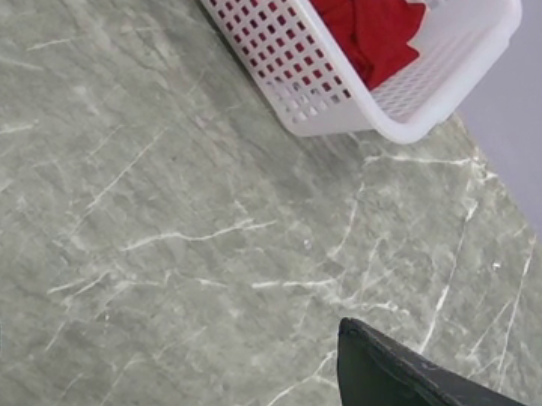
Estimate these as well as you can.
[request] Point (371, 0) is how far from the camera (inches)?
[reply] 20.7
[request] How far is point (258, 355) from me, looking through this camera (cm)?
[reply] 40.8
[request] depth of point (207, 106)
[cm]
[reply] 44.0
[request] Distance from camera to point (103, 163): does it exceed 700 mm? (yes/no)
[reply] No
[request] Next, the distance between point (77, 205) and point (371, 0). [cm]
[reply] 31.4
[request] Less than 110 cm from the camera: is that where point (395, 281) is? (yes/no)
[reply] Yes
